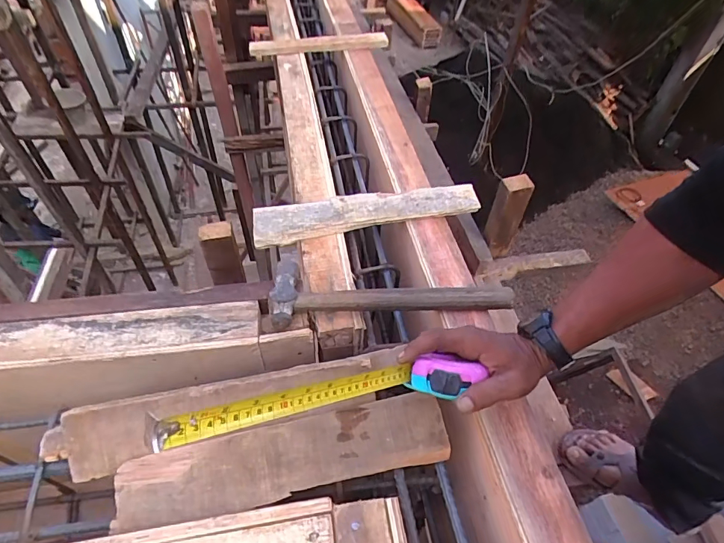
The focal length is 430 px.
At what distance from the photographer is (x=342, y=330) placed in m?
0.562

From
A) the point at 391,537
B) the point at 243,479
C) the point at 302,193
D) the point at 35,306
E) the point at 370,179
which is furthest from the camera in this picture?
the point at 370,179

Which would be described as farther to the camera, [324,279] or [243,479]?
[324,279]

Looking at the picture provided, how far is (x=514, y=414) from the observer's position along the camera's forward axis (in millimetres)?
486

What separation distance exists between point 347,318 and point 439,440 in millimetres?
183

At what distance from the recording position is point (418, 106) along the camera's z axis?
60.54 inches

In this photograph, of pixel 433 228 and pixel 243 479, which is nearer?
pixel 243 479

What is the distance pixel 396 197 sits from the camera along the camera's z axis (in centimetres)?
69.2

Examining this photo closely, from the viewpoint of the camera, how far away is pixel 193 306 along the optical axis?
55.9 cm

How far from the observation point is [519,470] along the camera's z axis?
1.487 feet

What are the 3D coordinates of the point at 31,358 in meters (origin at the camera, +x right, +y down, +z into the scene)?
(-0.387, 0.101, 0.508)

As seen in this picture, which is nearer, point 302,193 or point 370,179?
point 302,193

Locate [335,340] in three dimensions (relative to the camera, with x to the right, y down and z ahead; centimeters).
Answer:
(-3.4, 9.1, 57.2)

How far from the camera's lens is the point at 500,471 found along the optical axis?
453 millimetres

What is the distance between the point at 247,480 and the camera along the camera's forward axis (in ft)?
1.482

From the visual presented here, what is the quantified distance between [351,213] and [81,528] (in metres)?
0.502

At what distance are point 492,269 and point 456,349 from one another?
0.749m

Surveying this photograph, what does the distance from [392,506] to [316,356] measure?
8.26 inches

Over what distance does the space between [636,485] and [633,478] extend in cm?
1.3

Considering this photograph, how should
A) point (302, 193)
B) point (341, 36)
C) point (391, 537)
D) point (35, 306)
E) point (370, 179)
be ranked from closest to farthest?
1. point (391, 537)
2. point (35, 306)
3. point (302, 193)
4. point (370, 179)
5. point (341, 36)

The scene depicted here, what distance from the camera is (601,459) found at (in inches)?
31.69

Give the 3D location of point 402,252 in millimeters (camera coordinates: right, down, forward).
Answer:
(68, -33, 729)

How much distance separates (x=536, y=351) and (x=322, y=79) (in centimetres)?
98.1
